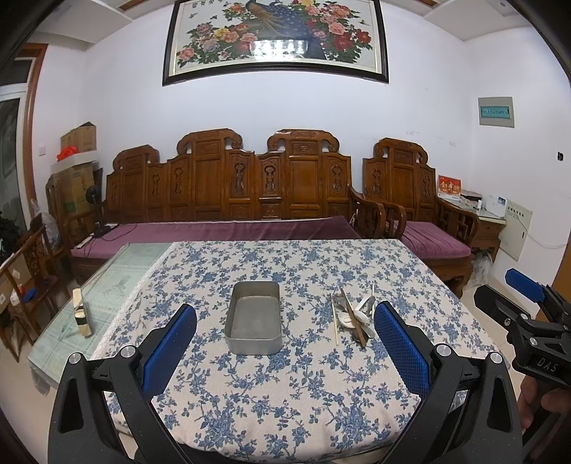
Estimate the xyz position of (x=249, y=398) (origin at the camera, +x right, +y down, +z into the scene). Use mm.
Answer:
(-65, 288, 329)

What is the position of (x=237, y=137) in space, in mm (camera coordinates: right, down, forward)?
(-351, -771, 1446)

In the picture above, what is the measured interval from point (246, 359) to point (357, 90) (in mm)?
1812

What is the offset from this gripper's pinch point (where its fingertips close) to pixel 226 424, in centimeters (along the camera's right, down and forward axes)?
(-10.1, 27.9, 14.2)

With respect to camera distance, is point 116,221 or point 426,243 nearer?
point 426,243

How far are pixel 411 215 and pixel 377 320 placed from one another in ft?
5.91

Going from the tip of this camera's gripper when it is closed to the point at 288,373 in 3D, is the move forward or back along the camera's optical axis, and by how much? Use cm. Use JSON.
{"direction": "forward", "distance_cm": 25.6}

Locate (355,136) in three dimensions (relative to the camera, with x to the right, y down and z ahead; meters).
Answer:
(0.540, -0.813, 1.478)

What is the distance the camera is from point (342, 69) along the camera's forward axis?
4.094ft

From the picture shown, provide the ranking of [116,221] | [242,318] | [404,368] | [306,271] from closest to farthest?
[404,368] → [242,318] → [306,271] → [116,221]

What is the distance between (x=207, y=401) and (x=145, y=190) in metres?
1.72

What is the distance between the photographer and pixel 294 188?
1544mm

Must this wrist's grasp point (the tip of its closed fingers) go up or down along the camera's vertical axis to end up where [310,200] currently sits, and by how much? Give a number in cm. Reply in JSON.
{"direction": "up", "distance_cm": 33.9}

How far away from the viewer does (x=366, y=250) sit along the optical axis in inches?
34.87

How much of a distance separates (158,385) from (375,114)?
187.2 cm

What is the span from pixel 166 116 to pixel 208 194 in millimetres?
782

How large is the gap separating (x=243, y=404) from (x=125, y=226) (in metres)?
1.73

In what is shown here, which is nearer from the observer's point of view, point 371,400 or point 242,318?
point 371,400

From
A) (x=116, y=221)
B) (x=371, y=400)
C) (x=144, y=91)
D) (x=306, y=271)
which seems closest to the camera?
(x=371, y=400)

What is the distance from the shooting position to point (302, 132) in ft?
4.76

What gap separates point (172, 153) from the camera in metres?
1.49

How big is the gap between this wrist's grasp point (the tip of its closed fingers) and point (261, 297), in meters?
0.49

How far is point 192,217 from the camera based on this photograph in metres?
1.55

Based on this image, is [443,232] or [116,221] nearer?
[443,232]

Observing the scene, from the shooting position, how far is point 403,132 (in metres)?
1.45

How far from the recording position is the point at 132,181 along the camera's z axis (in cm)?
148.2

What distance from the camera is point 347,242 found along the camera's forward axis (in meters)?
0.95
